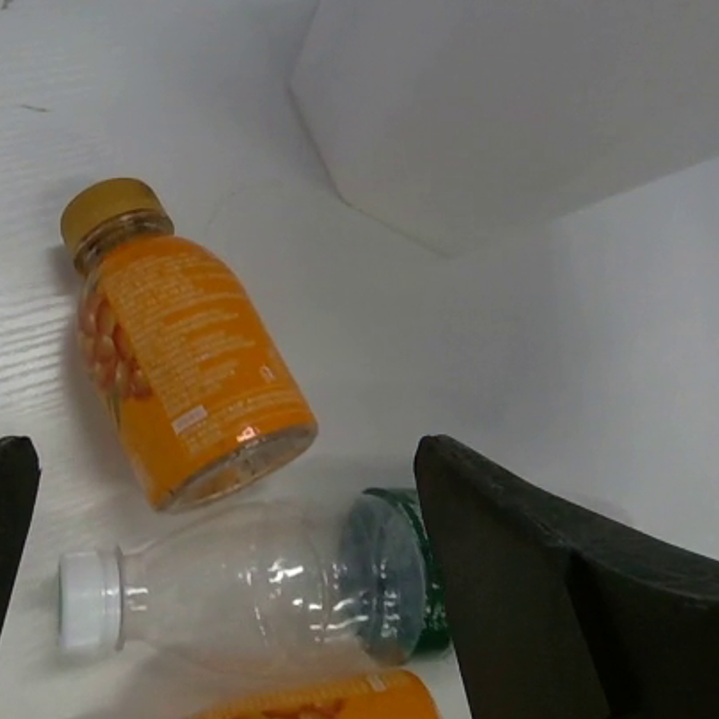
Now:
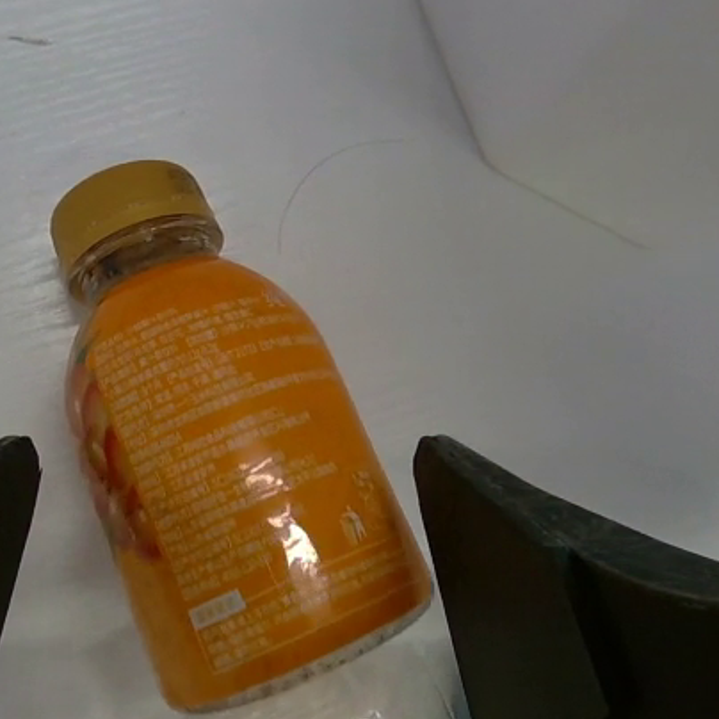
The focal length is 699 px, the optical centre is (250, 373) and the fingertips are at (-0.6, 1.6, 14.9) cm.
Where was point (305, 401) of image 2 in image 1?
[234, 307]
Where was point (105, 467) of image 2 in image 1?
[113, 349]
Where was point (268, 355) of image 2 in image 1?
[212, 281]
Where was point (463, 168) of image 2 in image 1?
[324, 201]
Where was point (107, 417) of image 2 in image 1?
[115, 317]
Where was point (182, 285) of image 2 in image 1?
[154, 246]
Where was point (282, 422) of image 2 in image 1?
[222, 316]
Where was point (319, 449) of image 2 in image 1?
[245, 332]
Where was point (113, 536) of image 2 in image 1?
[116, 397]
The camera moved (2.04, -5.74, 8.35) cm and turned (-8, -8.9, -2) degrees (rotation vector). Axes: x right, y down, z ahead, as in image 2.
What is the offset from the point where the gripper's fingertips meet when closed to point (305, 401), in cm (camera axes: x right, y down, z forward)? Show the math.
Match in image 1: (234, 307)
Lens distortion: small
With the camera's turn undone = (234, 307) rotated by (8, 8.9, 2) degrees = (348, 207)
Parallax in y = 207 - 401 = -194 px
Pixels from centre = 207 - 373 = -166 px
Depth = (focal length × move down - pixels from centre × move ahead) / parallax = (699 × (-5.74) - (-166) × 8.35) / (-194) = (-4012.26 - (-1386.1)) / (-194) = -2626.16 / (-194) = 13.5 cm
Right of the camera = (x - centre x) × depth / focal length = (305 - 250) × 13.5 / 699 = 1.1 cm
Down from the camera = (y - centre y) × depth / focal length = (401 - 373) × 13.5 / 699 = 0.5 cm
Offset = (right, down, depth) - fingertips = (1.1, 0.5, 13.5) - (-0.6, 1.6, 14.9) = (1.7, -1.1, -1.4) cm
Is that point where the fingertips would close? maybe
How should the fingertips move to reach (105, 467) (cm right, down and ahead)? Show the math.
Match in image 1: (113, 349)
Lens distortion: small
With the camera's turn undone = (113, 349) rotated by (8, 8.9, 2) degrees = (225, 248)
Parallax in y = 248 - 467 = -219 px
Pixels from centre = 248 - 373 = -125 px
Depth = (focal length × move down - pixels from centre × move ahead) / parallax = (699 × (-5.74) - (-125) × 8.35) / (-219) = (-4012.26 - (-1043.75)) / (-219) = -2968.51 / (-219) = 13.6 cm
Right of the camera = (x - centre x) × depth / focal length = (105 - 250) × 13.6 / 699 = -2.8 cm
Down from the camera = (y - centre y) × depth / focal length = (467 - 373) × 13.6 / 699 = 1.8 cm
Offset = (right, down, depth) - fingertips = (-2.8, 1.8, 13.6) - (-0.6, 1.6, 14.9) = (-2.2, 0.2, -1.3) cm
Is that point where the fingertips would close? maybe
